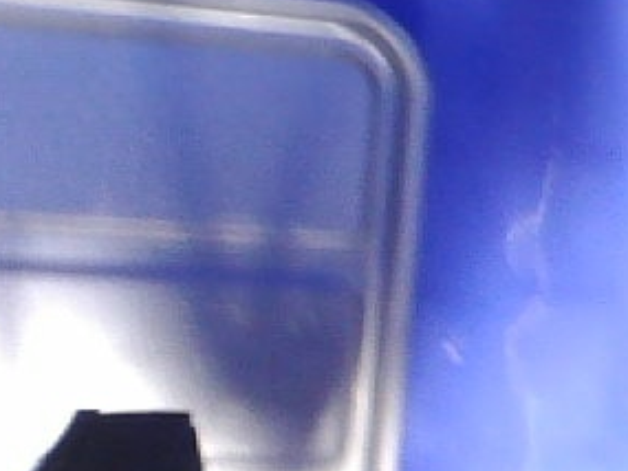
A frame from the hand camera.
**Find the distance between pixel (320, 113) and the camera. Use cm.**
16.3

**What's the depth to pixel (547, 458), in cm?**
19.5

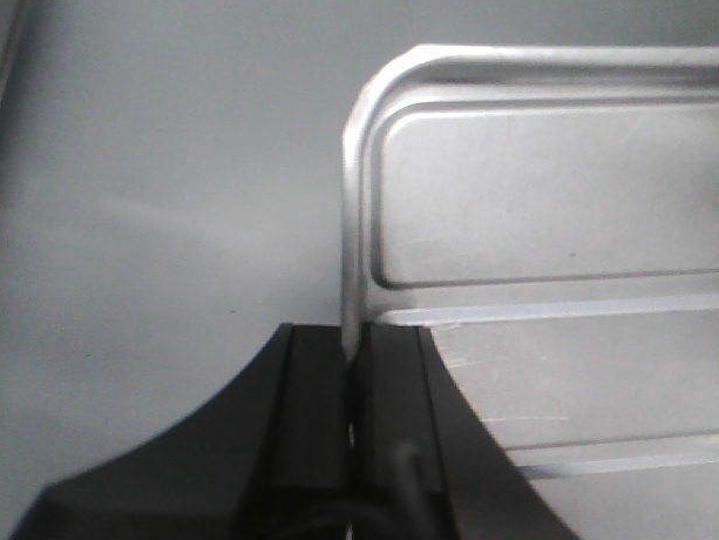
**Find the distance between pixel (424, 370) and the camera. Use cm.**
10.2

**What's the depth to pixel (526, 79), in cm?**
13.0

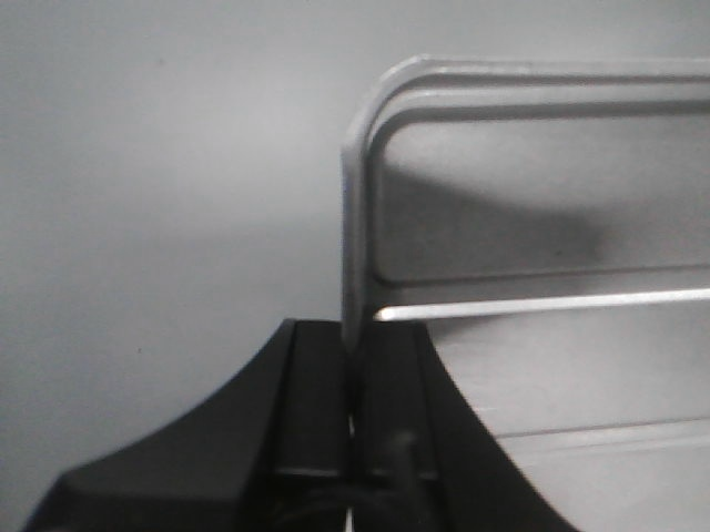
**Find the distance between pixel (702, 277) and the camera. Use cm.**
16.8

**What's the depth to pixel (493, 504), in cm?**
6.6

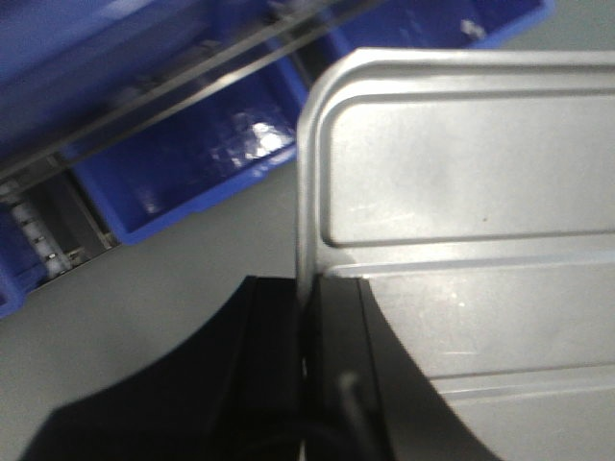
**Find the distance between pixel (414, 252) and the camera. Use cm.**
13.9

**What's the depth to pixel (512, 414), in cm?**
15.4

